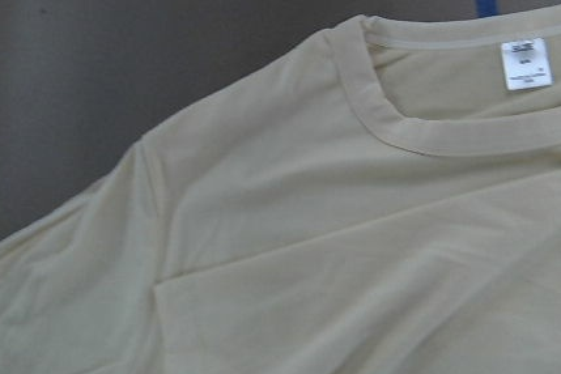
A grasp on the label seen at (525, 56) requires a jaw opening of about 22 millimeters.
The actual distance between the label seen at (525, 56) and the shirt seen at (370, 241) is close to 121 millimeters.
